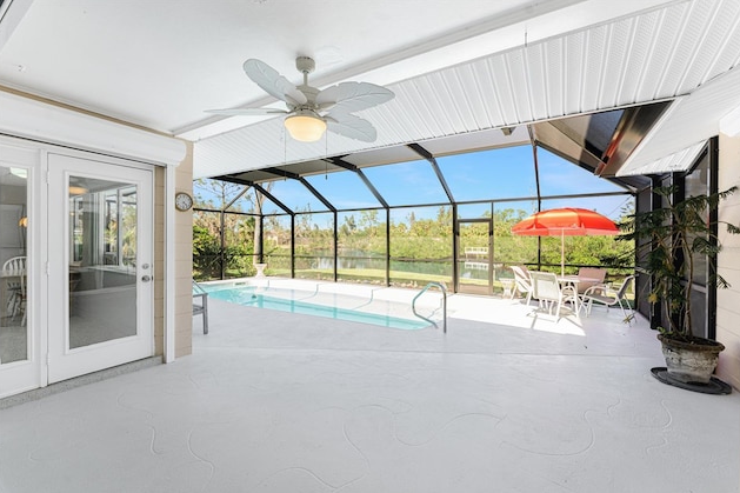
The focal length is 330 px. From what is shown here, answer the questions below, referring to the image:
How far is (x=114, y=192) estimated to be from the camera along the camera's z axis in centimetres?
342

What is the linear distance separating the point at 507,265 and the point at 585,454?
6.25 meters

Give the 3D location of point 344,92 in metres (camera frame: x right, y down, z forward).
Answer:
(-0.17, -1.04, 2.24)

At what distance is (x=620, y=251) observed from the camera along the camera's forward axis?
6854 millimetres

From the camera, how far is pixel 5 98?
100 inches

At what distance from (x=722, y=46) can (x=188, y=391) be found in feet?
15.6

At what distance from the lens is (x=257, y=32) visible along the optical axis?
6.87ft

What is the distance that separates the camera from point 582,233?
5481 mm

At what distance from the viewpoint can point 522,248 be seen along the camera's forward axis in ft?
25.7

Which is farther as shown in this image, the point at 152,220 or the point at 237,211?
the point at 237,211

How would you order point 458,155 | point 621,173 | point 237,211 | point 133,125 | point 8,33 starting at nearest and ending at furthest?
point 8,33
point 133,125
point 621,173
point 458,155
point 237,211

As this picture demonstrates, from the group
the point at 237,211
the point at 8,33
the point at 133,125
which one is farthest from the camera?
the point at 237,211

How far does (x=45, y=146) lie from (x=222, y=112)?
1870mm

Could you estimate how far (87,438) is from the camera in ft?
7.46

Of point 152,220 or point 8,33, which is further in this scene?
point 152,220

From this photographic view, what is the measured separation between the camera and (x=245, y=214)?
461 inches

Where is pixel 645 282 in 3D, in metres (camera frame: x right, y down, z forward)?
(5.13, 0.68, 6.14)

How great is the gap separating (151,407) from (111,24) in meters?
2.74

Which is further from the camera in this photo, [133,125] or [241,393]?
[133,125]

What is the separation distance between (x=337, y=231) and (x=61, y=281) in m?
8.13

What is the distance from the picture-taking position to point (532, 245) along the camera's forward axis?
7729mm

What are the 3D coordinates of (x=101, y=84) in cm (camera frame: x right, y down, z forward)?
(-220, -133, 273)

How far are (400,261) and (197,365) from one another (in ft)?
22.4
